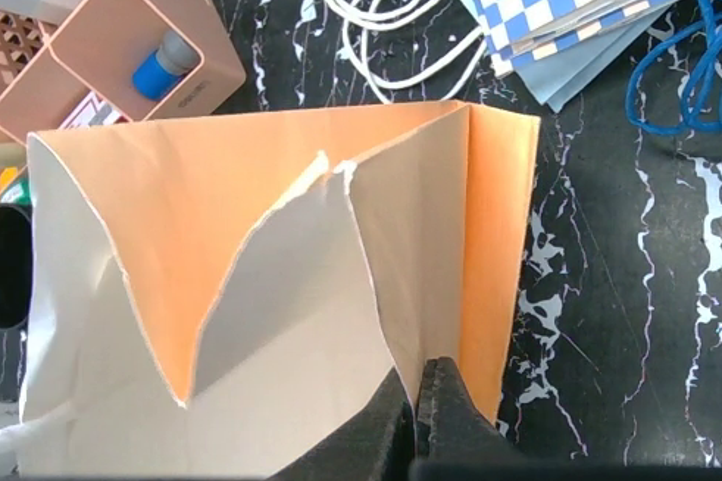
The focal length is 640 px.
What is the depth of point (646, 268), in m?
0.361
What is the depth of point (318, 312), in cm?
13.8
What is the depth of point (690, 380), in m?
0.351
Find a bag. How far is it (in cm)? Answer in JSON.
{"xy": [261, 340], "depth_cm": 14.4}
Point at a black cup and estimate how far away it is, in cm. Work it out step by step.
Pixel: (2, 241)
Edge pixels: (0, 205), (0, 328)
Span in the image = 328 - 205 = 123 px
True span ≈ 8.7 cm
Depth = focal length × true span / span in the image = 640 × 8.7 / 123 = 45.3 cm
